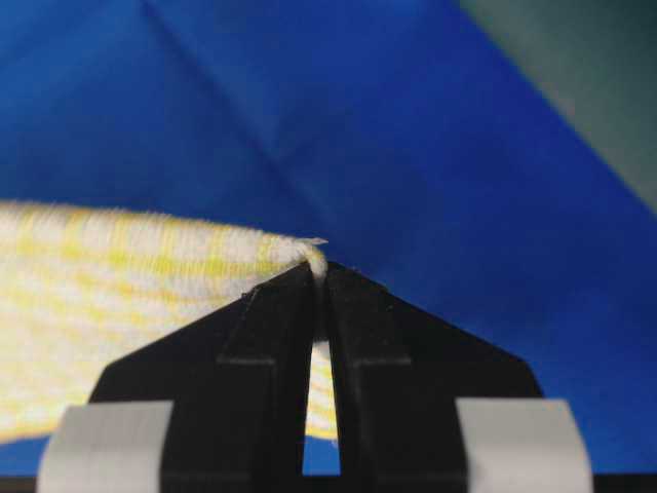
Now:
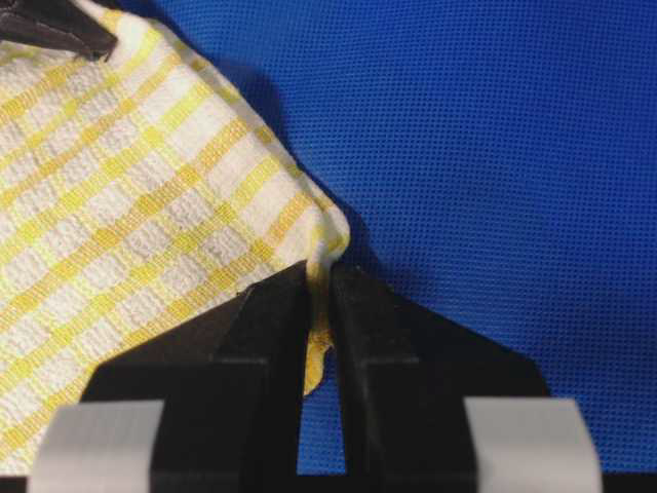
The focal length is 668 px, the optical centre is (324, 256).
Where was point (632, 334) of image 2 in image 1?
[511, 293]
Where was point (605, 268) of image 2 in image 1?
[498, 257]
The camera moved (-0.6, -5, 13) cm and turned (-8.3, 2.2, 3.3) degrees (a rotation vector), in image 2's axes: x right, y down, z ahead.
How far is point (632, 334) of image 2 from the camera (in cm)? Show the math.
In image 1: (511, 293)
Lens distortion: small
Corrected for the turn = (511, 293) rotated by (8.3, -2.2, -3.3) degrees = (483, 186)
Shift in x = 483 - 632 = -149 px
Pixels from centre = 483 - 324 = 159 px
Depth = (focal length * move right - pixels from centre * move ahead) / shift = (668 * (-0.6) - 159 * 13) / (-149) = (-400.8 - 2067) / (-149) = -2467.8 / (-149) = 16.6 cm
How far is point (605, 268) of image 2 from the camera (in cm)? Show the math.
In image 1: (498, 257)
Lens distortion: small
Corrected for the turn = (498, 257) rotated by (8.3, -2.2, -3.3) degrees = (470, 151)
Shift in x = 470 - 605 = -135 px
Pixels from centre = 470 - 324 = 146 px
Depth = (focal length * move right - pixels from centre * move ahead) / shift = (668 * (-0.6) - 146 * 13) / (-135) = (-400.8 - 1898) / (-135) = -2298.8 / (-135) = 17.0 cm
